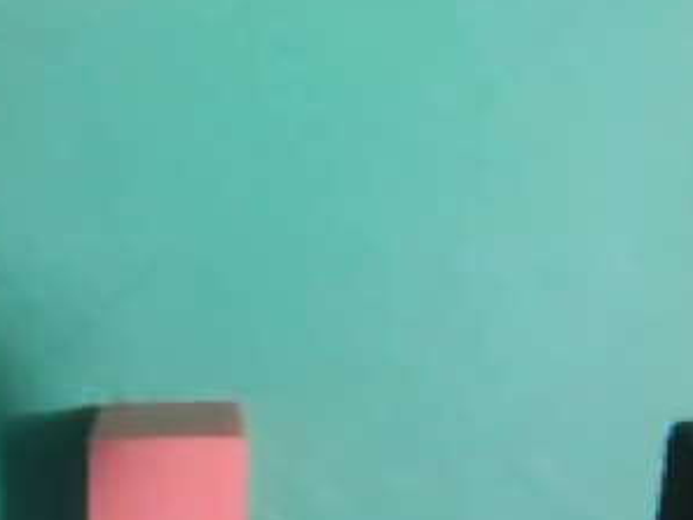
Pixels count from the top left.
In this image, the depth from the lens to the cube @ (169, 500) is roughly 0.223 meters.
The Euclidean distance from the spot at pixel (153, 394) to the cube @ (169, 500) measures 0.029 meters.
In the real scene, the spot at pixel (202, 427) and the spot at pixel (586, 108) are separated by 0.106 meters, point to point.
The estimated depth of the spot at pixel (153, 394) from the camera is 0.245 meters.
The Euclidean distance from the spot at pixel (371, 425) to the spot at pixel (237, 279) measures 0.043 meters.
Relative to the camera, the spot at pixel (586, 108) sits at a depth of 0.250 meters.
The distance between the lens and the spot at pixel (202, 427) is 0.229 meters.
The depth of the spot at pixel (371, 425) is 0.253 meters.
